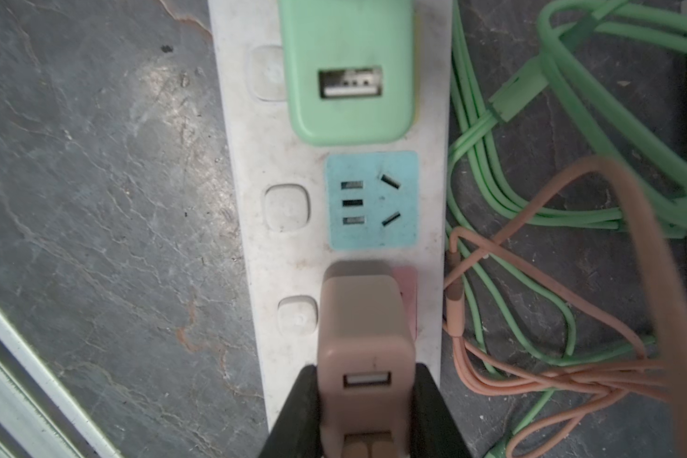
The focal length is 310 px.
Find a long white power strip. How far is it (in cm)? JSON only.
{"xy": [288, 175], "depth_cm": 11.0}
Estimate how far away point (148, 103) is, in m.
0.13
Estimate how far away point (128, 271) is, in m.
0.14
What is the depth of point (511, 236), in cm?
15.6
